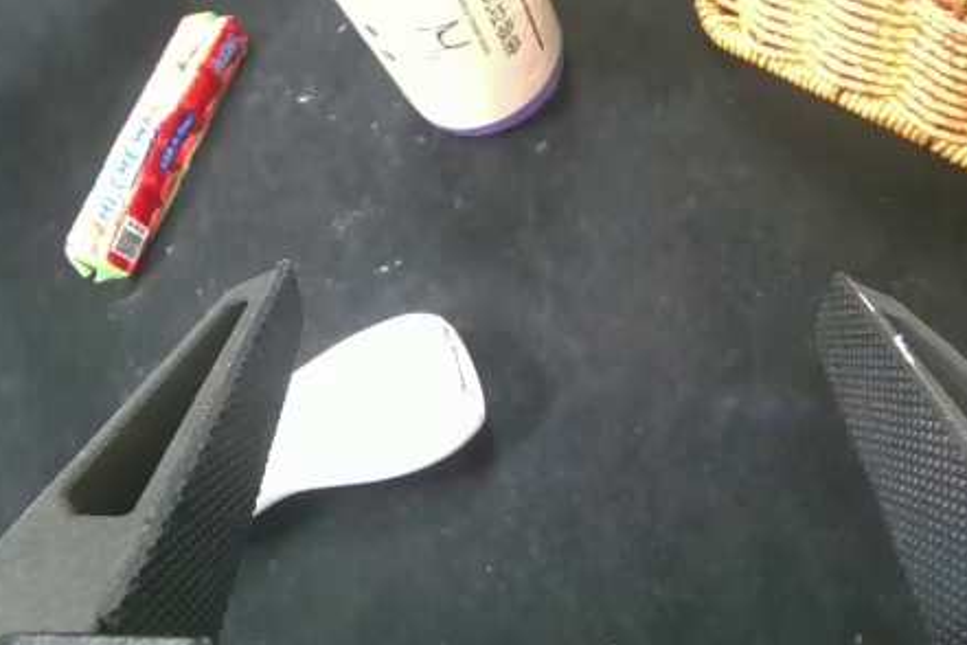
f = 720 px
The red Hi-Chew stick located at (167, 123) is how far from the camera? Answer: 12 inches
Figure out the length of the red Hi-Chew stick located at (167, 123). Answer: 5 inches
